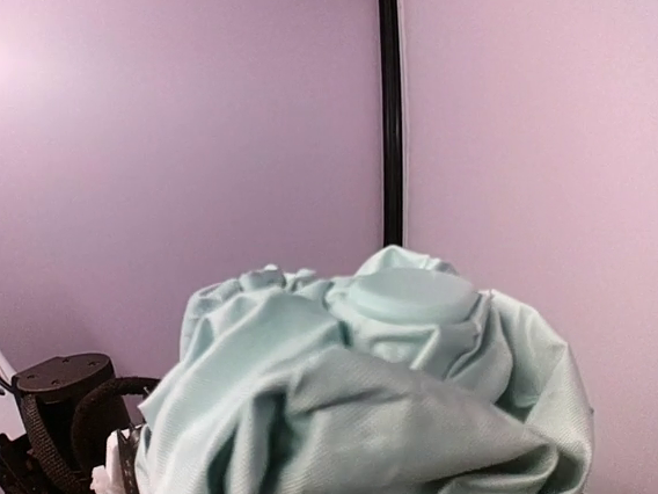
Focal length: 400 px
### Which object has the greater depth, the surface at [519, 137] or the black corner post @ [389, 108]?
black corner post @ [389, 108]

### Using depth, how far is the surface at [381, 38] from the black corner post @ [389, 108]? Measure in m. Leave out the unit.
0.163

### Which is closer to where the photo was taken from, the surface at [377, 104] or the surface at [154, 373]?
surface at [154, 373]

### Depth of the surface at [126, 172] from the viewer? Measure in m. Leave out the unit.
0.551

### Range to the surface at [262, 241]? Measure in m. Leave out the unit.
0.696

